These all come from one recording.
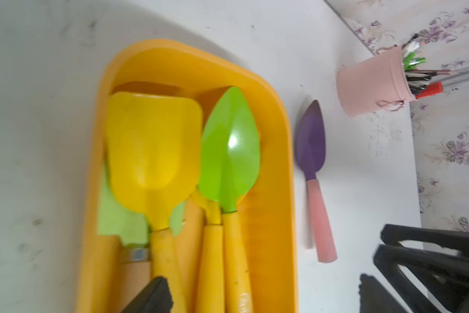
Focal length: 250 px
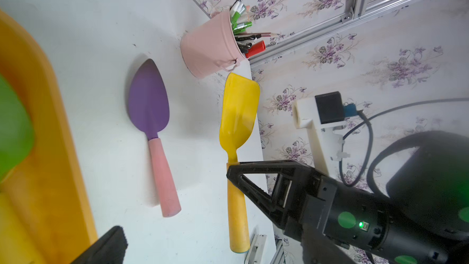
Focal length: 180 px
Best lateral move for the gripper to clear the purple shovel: right.
